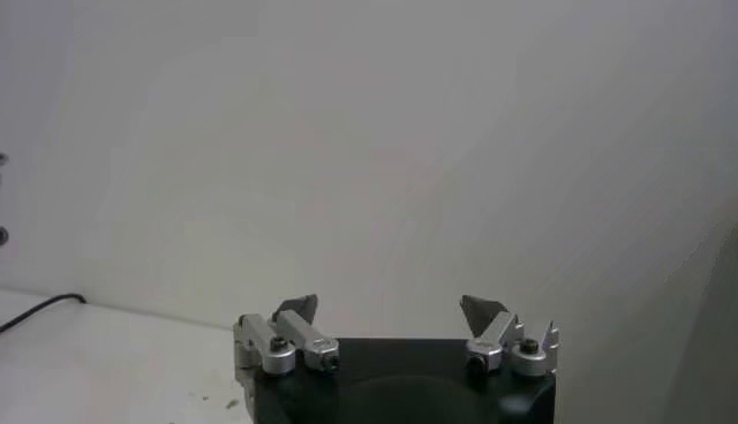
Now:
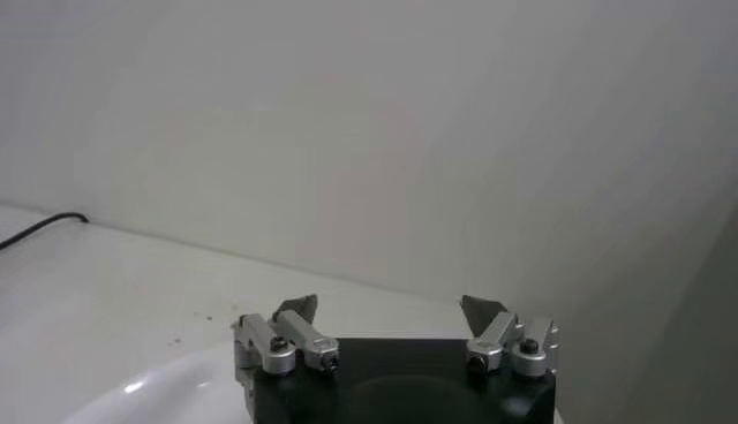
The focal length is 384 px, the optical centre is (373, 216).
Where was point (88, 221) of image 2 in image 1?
[85, 302]
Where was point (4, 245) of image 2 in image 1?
[4, 328]
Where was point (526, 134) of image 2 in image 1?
[508, 201]
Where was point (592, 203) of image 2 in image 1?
[577, 263]
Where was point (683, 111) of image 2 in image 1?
[648, 174]
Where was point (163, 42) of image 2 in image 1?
[170, 131]
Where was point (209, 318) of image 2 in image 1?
[205, 398]
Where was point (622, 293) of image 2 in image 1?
[620, 352]
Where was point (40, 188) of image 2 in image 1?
[42, 270]
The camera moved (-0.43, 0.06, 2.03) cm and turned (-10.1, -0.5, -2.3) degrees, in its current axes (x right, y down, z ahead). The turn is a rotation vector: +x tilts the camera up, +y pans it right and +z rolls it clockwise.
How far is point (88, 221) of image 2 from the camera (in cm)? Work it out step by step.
Same point in image 1: (85, 302)
Lens distortion: small
Corrected for the turn = (85, 302) rotated by (10.1, 0.5, 2.3) degrees = (94, 221)
Parallax in x = 94 − 88 = 6 px, too small to triangulate
Estimated depth ≈ 55.4 cm
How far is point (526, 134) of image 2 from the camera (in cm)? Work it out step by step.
Same point in image 1: (508, 201)
Lens distortion: small
Corrected for the turn = (508, 201) rotated by (10.1, 0.5, 2.3) degrees = (517, 138)
Parallax in x = 517 − 526 = -9 px, too small to triangulate
Estimated depth ≈ 44.3 cm
